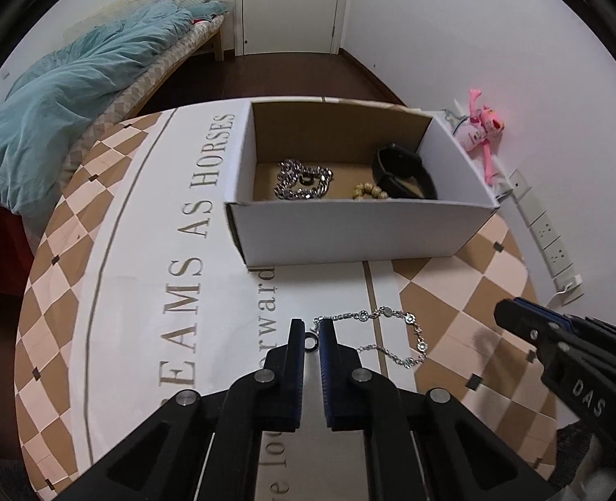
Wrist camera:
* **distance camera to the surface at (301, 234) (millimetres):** 151
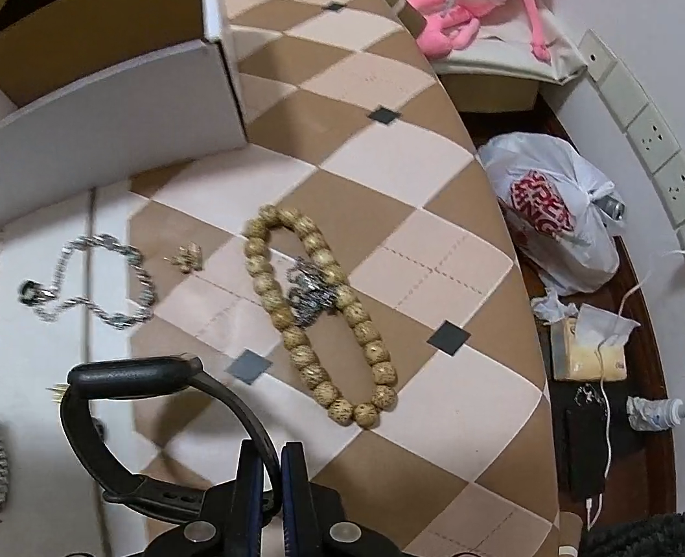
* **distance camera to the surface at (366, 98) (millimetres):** 209
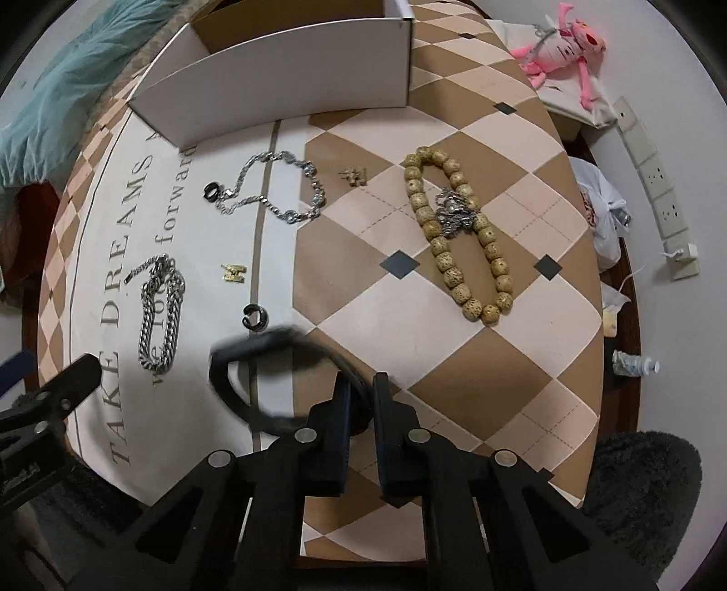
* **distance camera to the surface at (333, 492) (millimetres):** 65
